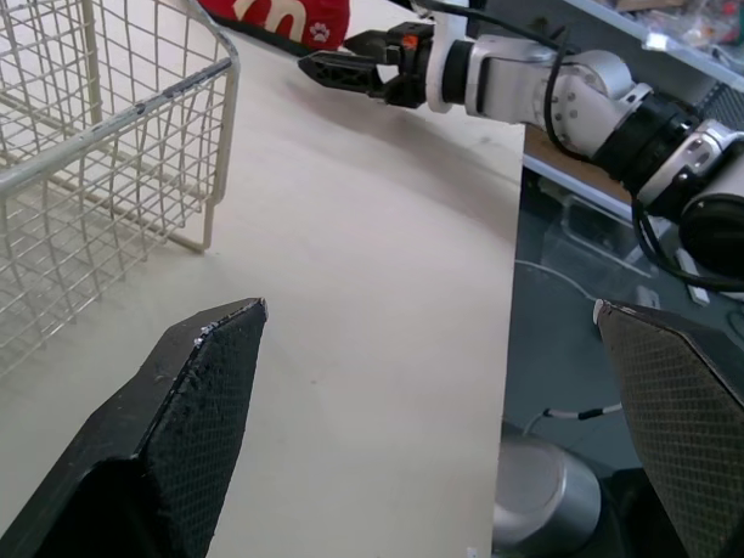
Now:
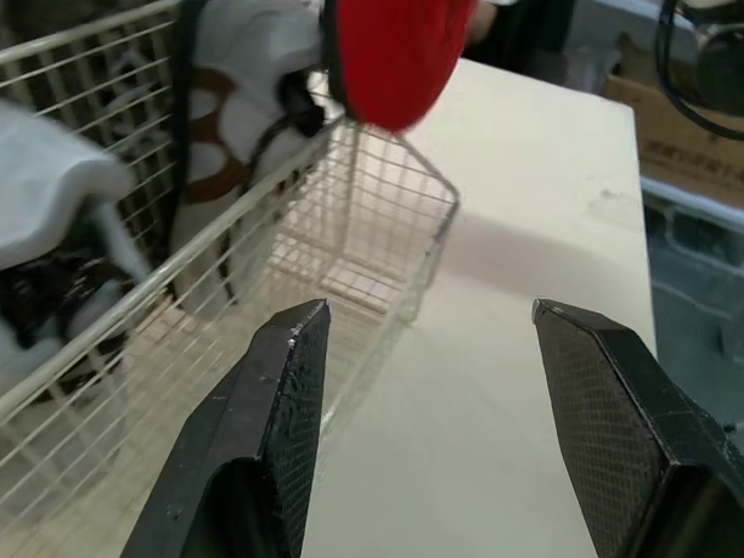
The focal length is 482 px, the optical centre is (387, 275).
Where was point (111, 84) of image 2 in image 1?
out of view
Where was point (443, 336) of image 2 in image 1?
[236, 268]
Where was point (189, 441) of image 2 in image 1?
on the gripper
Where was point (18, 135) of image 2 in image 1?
out of view
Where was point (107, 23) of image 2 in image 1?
out of view
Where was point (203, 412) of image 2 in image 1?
on the gripper
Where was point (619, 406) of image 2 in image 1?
on the gripper
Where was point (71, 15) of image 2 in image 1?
out of view
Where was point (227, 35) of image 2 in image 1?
out of view
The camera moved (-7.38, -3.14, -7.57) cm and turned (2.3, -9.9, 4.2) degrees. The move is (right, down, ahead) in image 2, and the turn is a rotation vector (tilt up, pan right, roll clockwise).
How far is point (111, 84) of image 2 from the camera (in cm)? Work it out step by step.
Match in image 1: out of view, so can't triangulate
Estimated depth ≈ 19.5 cm
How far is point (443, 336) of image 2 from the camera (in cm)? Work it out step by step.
Match in image 1: (236, 268)
Lens distortion: small
Without the rotation = (236, 268) rotated by (-2.3, 9.9, -4.2) degrees = (324, 295)
Shift in x = 324 − 443 = -119 px
Pixels from centre = 324 − 387 = -63 px
Depth = (focal length × move right − pixels from centre × move ahead) ÷ shift = (482 × (-7.38) − (-63) × (-7.57)) ÷ (-119) = (-3557.16 − 476.91) ÷ (-119) = -4034.07 ÷ (-119) = 33.9 cm
